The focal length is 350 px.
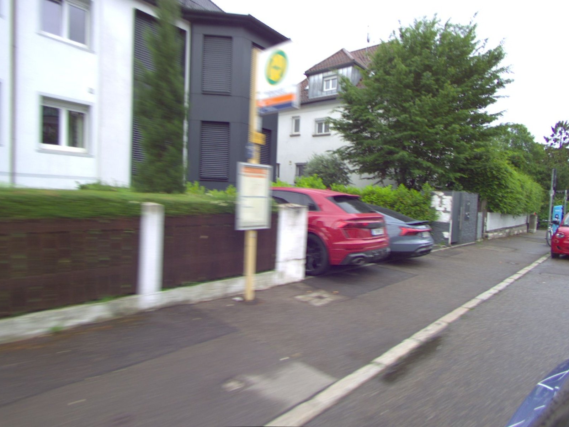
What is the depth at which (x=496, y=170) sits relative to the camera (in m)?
15.9

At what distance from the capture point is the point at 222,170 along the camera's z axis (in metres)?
13.5

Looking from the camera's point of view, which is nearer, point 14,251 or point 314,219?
point 14,251

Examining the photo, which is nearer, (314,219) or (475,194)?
(314,219)

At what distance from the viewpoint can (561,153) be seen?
64670 millimetres

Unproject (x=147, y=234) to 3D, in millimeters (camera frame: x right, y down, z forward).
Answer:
(-1635, 243, 4119)

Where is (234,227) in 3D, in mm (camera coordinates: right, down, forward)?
(-736, 191, 5098)

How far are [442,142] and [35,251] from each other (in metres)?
13.9

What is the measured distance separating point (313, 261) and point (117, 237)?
4.11 m

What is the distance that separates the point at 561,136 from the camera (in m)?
64.0

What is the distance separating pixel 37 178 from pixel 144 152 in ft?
20.3

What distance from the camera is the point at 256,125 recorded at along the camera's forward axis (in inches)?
192

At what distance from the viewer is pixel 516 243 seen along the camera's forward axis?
1511 centimetres

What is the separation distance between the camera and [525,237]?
1860 centimetres

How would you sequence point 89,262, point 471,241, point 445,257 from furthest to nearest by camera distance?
point 471,241, point 445,257, point 89,262

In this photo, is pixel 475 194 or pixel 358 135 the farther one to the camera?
pixel 358 135

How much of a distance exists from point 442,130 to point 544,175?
36.3 meters

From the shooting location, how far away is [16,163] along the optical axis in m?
9.21

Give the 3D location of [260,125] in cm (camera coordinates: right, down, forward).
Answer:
(-34, -118, 490)

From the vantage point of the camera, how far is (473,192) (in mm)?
16796

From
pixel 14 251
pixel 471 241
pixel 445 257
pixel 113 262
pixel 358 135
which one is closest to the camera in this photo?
pixel 14 251

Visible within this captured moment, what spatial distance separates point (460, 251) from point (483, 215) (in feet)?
14.4

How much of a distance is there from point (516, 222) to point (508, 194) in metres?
5.01
